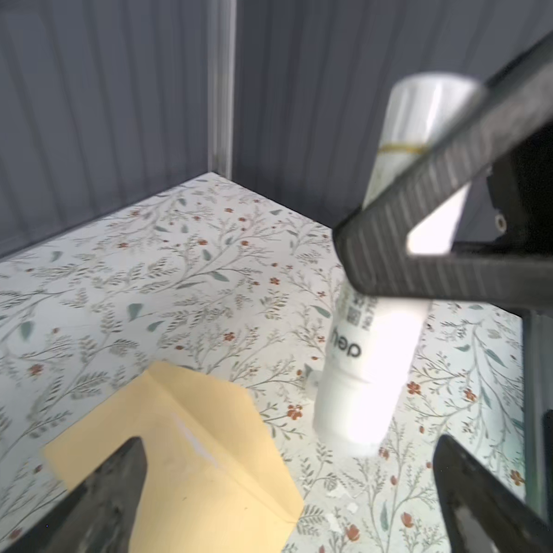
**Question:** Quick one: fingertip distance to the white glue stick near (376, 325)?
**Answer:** 0.048 metres.

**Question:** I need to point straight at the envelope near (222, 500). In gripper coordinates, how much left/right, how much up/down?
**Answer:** Left 0.058 metres, down 0.209 metres.

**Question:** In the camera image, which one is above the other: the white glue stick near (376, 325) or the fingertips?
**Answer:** The white glue stick near (376, 325).

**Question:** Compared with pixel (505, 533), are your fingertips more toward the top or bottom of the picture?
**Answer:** Top.

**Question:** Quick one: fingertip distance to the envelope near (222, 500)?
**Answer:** 0.242 metres.

